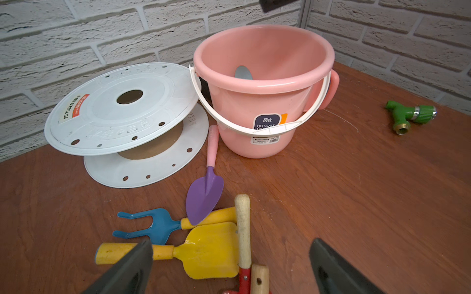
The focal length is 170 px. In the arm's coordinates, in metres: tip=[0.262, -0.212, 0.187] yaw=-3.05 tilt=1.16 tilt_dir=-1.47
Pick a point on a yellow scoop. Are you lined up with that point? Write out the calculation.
Yellow scoop: at (208, 252)
Spot straight below the gripper: (235, 276)
Offset right in the picture ≈ -0.040 m
Offset up in the picture ≈ 0.027 m
Picture right, in the arm's axes = (cos(yaw), sin(yaw)) = (cos(-3.05), sin(-3.05)) = (-0.996, -0.091)
Picture up, in the arm's axes = (-sin(yaw), cos(yaw)) = (0.091, -0.996)
Move = offset right × picture right + offset up × picture up = -0.040 × (-0.996, -0.091) + 0.027 × (0.091, -0.996) = (0.042, -0.023) m
New position = tip + move = (0.262, -0.212) + (0.042, -0.023) = (0.304, -0.235) m
Distance to move = √(0.042² + (-0.023)²) = 0.048 m
Lined up (within 0.02 m)? 0.048 ≥ 0.02, so no
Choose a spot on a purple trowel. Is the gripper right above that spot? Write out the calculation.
Purple trowel: at (205, 191)
Spot straight below the gripper: (235, 276)
Offset right in the picture ≈ -0.055 m
Offset up in the picture ≈ 0.122 m
Picture right, in the arm's axes = (cos(yaw), sin(yaw)) = (cos(-3.05), sin(-3.05)) = (-0.996, -0.091)
Picture up, in the arm's axes = (-sin(yaw), cos(yaw)) = (0.091, -0.996)
Move = offset right × picture right + offset up × picture up = -0.055 × (-0.996, -0.091) + 0.122 × (0.091, -0.996) = (0.066, -0.117) m
New position = tip + move = (0.262, -0.212) + (0.066, -0.117) = (0.328, -0.329) m
Distance to move = √(0.066² + (-0.117)²) = 0.134 m
Lined up (within 0.02 m)? 0.134 ≥ 0.02, so no
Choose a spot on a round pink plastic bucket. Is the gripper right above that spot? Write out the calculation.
Round pink plastic bucket: at (287, 56)
Spot straight below the gripper: (235, 276)
Offset right in the picture ≈ 0.109 m
Offset up in the picture ≈ 0.324 m
Picture right, in the arm's axes = (cos(yaw), sin(yaw)) = (cos(-3.05), sin(-3.05)) = (-0.996, -0.091)
Picture up, in the arm's axes = (-sin(yaw), cos(yaw)) = (0.091, -0.996)
Move = offset right × picture right + offset up × picture up = 0.109 × (-0.996, -0.091) + 0.324 × (0.091, -0.996) = (-0.079, -0.333) m
New position = tip + move = (0.262, -0.212) + (-0.079, -0.333) = (0.183, -0.545) m
Distance to move = √((-0.079)² + (-0.333)²) = 0.342 m
Lined up (within 0.02 m)? 0.342 ≥ 0.02, so no
